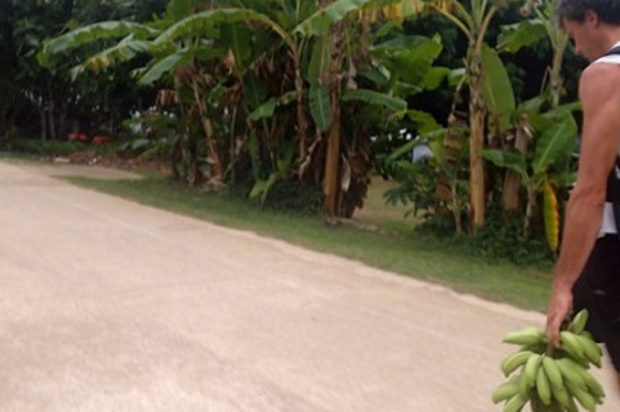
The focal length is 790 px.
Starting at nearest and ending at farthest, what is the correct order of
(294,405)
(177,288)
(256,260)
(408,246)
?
(294,405)
(177,288)
(256,260)
(408,246)

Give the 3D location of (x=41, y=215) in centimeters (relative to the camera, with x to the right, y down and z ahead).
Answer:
(-308, 11, 907)

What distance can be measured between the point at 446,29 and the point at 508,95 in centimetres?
914

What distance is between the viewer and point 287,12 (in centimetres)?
960

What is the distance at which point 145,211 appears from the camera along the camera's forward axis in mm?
9904

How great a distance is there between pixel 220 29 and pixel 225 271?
184 inches

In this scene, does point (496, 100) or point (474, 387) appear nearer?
point (474, 387)

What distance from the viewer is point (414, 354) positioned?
451 centimetres

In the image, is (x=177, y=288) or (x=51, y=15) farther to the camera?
(x=51, y=15)

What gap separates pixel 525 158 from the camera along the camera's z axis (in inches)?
312

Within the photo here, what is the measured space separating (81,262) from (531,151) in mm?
4545

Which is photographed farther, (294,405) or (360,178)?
(360,178)

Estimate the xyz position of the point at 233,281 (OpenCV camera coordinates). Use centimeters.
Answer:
(-60, 59, 613)

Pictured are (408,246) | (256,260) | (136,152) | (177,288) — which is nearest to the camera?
(177,288)

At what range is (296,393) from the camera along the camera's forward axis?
12.4 ft

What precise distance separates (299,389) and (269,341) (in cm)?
80

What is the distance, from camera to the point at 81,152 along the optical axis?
20115 mm

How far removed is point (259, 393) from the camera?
149 inches

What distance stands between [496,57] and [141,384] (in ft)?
17.7

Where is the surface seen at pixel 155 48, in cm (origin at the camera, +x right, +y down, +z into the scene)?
(-193, -197, 996)

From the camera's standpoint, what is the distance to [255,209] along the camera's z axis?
10629 mm

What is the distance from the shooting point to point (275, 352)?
441 centimetres

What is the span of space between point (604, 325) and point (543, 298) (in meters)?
3.65
